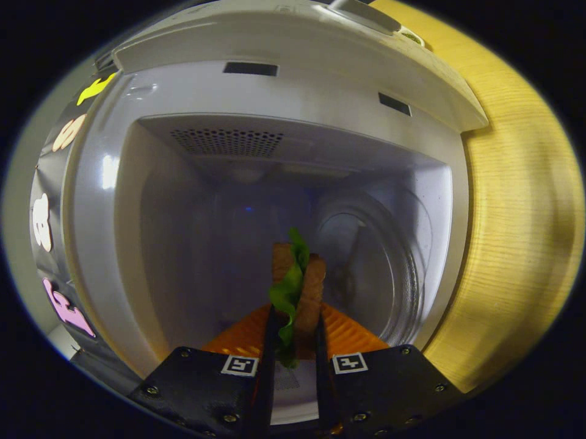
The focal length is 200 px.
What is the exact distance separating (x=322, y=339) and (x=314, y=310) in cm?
2.3

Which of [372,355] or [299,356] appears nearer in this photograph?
[372,355]

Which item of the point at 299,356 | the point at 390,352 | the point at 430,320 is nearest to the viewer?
the point at 390,352

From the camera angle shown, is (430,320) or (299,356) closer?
(299,356)

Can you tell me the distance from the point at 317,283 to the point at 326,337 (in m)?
0.037

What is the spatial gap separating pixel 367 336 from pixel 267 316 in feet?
0.198

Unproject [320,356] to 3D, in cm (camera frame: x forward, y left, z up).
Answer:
(6.3, -1.2, -6.6)

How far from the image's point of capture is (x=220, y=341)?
72 millimetres

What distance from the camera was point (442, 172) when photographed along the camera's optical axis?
3.84 inches

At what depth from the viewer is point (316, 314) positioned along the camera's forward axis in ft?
0.322

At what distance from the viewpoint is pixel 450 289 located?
110mm

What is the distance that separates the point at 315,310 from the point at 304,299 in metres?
0.010

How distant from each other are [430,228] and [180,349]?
170mm

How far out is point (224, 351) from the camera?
0.211 feet

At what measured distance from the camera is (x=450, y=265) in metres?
0.106

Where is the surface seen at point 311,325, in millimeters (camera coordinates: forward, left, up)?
(93, -10, -67)

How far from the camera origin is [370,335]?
78 millimetres

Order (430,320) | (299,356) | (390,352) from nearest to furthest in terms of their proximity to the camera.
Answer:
1. (390,352)
2. (299,356)
3. (430,320)

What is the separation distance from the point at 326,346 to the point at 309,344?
0.021 metres

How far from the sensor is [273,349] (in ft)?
0.231

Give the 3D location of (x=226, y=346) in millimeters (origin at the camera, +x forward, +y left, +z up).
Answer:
(69, 31, -67)

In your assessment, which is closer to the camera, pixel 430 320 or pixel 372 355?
pixel 372 355

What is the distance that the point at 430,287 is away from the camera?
0.379ft
